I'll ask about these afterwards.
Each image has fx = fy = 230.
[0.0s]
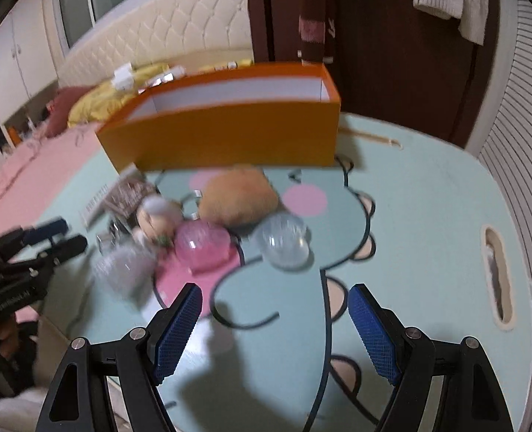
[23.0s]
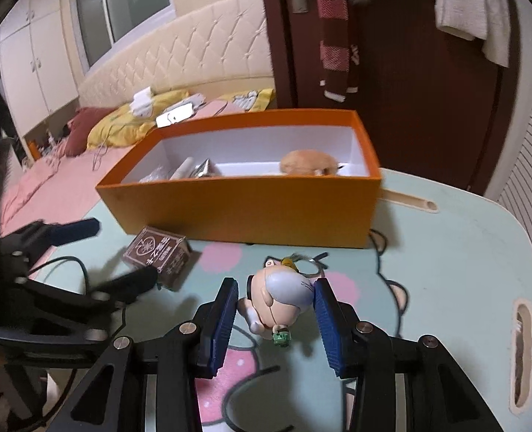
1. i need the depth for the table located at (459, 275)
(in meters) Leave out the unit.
0.126
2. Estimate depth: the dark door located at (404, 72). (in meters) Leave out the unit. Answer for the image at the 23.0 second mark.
0.451
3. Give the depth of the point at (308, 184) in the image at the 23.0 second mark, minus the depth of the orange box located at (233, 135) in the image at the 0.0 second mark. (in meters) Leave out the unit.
-0.049
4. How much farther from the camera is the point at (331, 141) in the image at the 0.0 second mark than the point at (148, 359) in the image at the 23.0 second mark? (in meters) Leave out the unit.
0.112
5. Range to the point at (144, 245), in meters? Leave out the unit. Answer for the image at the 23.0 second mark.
0.169
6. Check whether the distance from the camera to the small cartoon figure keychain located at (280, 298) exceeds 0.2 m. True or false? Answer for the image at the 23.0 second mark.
False.
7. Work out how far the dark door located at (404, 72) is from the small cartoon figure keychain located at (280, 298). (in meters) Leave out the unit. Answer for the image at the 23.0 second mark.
0.678
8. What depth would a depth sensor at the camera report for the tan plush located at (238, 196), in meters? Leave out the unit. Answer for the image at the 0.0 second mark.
0.140
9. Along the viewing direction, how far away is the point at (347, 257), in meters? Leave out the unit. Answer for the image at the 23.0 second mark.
0.160
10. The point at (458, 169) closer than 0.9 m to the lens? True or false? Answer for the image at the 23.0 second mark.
True.
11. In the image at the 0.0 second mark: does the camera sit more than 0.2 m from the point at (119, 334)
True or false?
False.
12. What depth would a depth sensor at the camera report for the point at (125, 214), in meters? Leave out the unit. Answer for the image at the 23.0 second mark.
0.185
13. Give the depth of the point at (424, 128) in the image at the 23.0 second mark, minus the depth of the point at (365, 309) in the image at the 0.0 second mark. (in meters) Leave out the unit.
0.442
